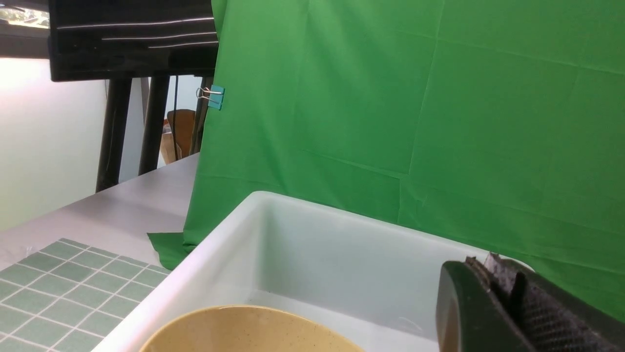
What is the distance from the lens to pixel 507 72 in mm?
559

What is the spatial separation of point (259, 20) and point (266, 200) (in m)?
0.240

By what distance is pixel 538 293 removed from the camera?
95 mm

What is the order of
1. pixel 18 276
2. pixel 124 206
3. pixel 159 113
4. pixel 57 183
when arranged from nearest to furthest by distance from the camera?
pixel 18 276 < pixel 124 206 < pixel 159 113 < pixel 57 183

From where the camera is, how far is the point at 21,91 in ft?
5.340

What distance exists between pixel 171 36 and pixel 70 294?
459 millimetres

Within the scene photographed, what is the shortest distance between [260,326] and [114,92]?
2.453 feet

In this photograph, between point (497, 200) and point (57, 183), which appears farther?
point (57, 183)

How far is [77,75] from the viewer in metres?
0.618

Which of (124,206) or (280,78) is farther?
(124,206)

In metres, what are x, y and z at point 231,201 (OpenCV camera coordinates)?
(-0.121, 0.029, 0.649)

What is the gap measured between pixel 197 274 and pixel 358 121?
1.049ft

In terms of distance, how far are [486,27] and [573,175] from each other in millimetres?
222

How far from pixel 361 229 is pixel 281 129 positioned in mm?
177

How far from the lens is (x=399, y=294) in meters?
0.611

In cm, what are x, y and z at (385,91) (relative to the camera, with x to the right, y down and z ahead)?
(9.4, -12.0, 58.5)

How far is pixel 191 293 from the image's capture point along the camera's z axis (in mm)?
361

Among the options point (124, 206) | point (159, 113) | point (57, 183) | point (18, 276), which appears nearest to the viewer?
point (18, 276)

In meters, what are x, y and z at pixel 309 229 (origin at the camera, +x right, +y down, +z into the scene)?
(-0.006, 0.066, 0.608)

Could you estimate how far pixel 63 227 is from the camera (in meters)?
0.659

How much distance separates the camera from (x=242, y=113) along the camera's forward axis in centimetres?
61.8

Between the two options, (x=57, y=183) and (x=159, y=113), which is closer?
(x=159, y=113)

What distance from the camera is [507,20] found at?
546mm
